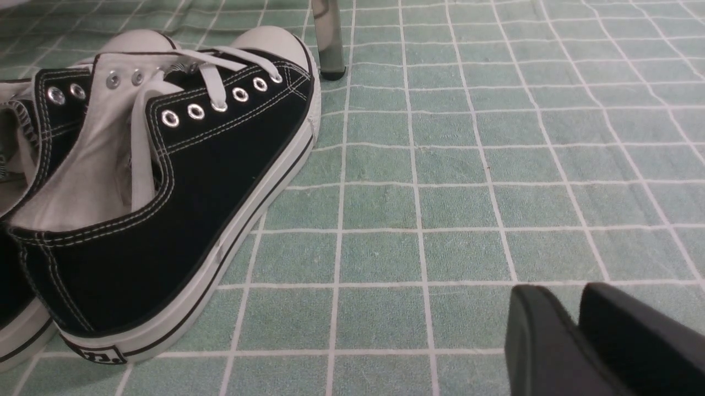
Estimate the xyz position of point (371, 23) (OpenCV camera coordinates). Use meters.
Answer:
(0.018, -0.170, 0.476)

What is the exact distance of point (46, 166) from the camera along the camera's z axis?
0.228 m

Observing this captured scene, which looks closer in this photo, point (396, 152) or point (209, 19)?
point (396, 152)

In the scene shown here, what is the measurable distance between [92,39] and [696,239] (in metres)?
0.505

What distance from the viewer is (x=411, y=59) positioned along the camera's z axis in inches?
16.79

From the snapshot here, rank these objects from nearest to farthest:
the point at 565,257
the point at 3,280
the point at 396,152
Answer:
1. the point at 3,280
2. the point at 565,257
3. the point at 396,152

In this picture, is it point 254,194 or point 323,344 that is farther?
point 254,194

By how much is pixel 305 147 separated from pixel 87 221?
0.137 metres

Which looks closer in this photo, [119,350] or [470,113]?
[119,350]

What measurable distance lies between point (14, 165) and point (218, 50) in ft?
0.447

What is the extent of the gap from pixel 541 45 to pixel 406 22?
0.408ft

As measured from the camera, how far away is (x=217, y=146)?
27.1 cm

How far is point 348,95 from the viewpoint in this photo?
0.389 m

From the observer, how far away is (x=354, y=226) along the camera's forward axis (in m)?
0.289

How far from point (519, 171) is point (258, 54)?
187mm

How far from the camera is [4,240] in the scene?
20.8 cm

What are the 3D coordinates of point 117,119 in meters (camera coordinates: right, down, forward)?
(-0.119, -0.042, 0.254)

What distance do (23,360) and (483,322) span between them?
216 mm

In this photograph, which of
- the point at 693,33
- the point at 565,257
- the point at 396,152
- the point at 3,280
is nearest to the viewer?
the point at 3,280

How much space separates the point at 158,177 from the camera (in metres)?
0.250

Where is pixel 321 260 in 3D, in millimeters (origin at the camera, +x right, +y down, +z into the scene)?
(-17, 32, 271)

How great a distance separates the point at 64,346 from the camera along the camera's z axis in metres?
0.237

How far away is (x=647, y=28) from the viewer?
1.487ft
